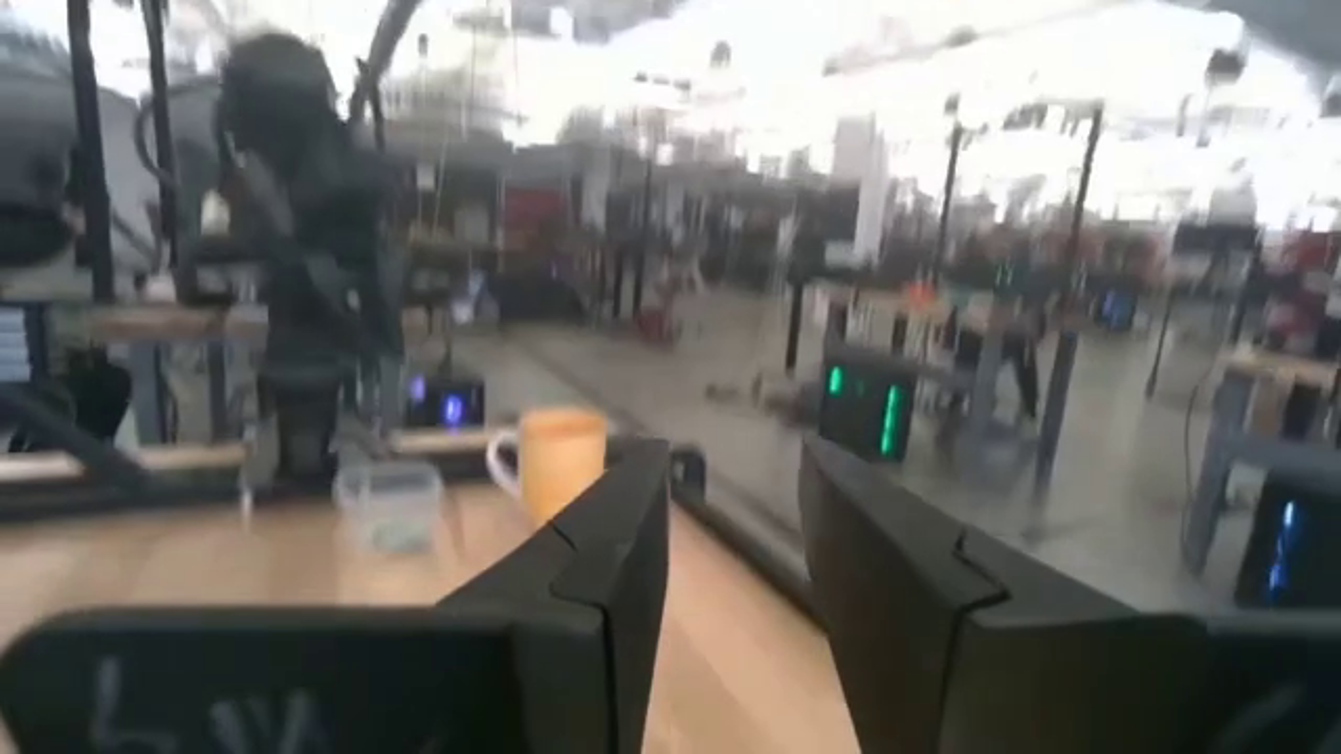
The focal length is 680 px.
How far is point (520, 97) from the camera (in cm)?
481.0
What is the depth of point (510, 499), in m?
0.73
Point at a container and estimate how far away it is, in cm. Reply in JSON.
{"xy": [388, 491], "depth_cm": 60.2}
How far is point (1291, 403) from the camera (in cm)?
250.7
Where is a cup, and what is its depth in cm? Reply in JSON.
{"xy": [556, 438], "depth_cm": 62.8}
